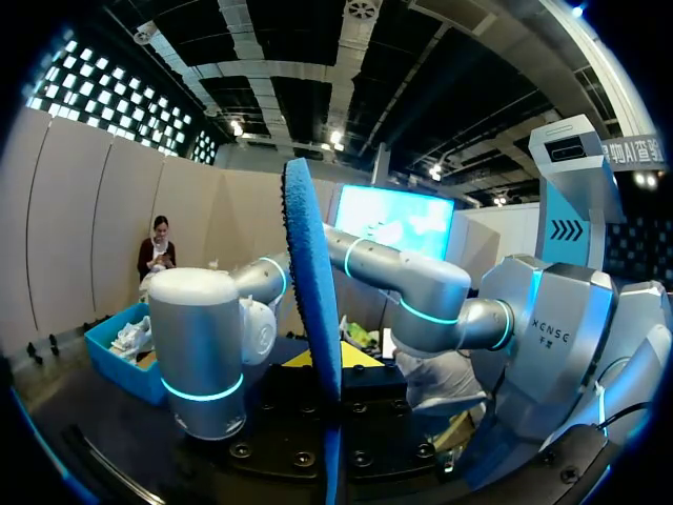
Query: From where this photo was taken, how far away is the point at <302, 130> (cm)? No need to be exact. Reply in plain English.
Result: The distance from the camera to the point at <302, 130> is 625 centimeters.
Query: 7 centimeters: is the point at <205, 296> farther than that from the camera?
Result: Yep.
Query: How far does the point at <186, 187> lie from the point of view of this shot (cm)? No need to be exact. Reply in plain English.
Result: The depth of the point at <186, 187> is 213 centimeters.
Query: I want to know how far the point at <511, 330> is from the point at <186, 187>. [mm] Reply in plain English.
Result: Measured point to point, the point at <511, 330> and the point at <186, 187> are 2968 millimeters apart.
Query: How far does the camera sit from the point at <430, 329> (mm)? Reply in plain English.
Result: The distance from the camera to the point at <430, 329> is 350 millimeters.
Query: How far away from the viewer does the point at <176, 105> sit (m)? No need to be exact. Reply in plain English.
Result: The point at <176, 105> sits 3.99 meters from the camera.
